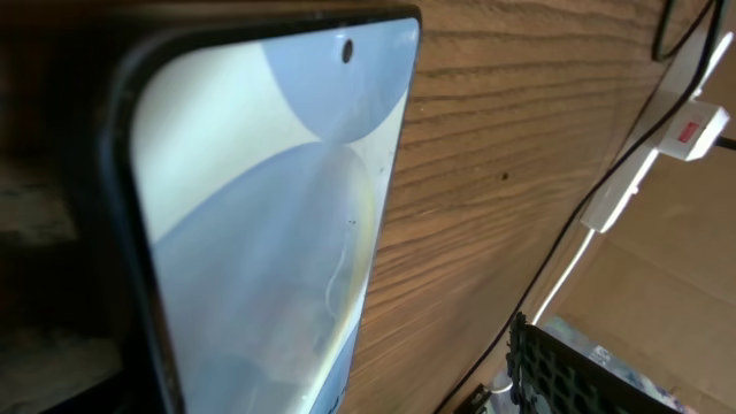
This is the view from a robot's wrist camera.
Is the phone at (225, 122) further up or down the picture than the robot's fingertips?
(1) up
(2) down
1
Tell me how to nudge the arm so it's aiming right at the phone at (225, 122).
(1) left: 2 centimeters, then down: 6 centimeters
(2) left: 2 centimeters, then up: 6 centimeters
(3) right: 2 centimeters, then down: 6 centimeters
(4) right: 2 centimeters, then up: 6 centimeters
2
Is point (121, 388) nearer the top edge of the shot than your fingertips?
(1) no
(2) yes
1
